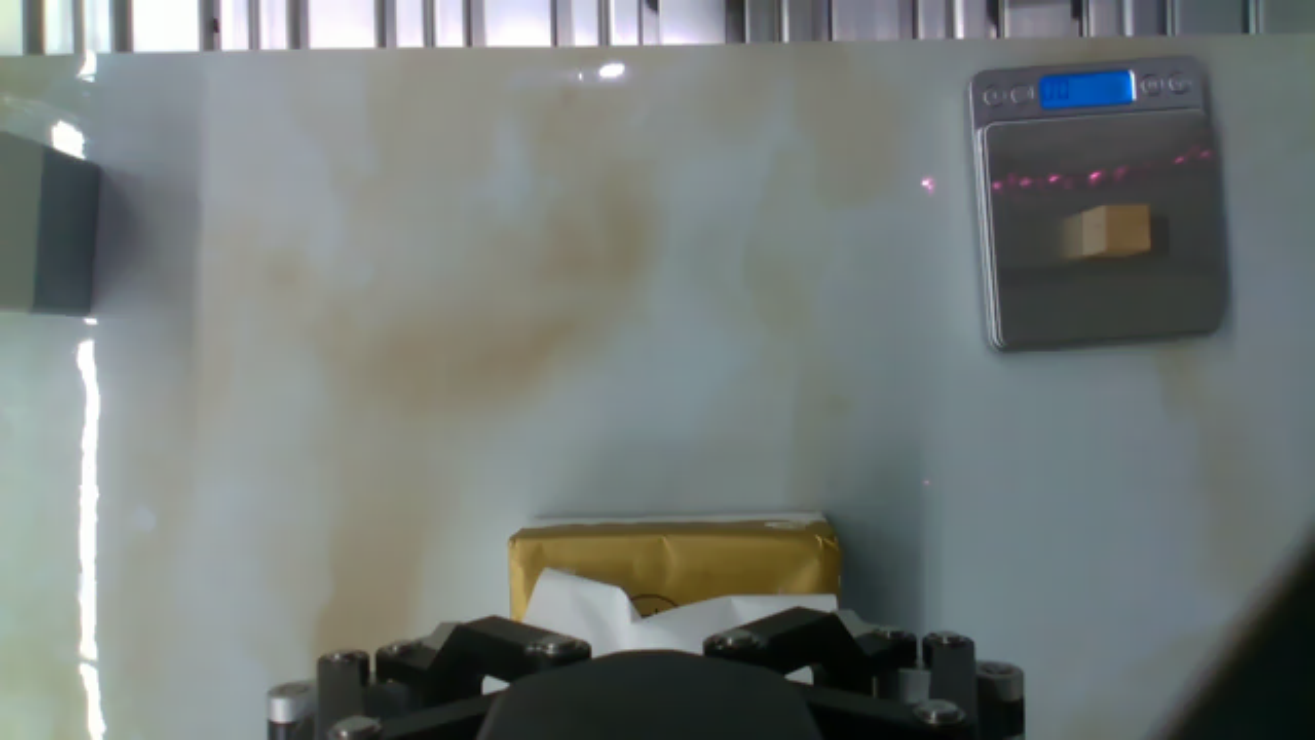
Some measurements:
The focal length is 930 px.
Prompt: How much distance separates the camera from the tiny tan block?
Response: 15.2 inches

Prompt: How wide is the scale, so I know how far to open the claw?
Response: 4.3 inches

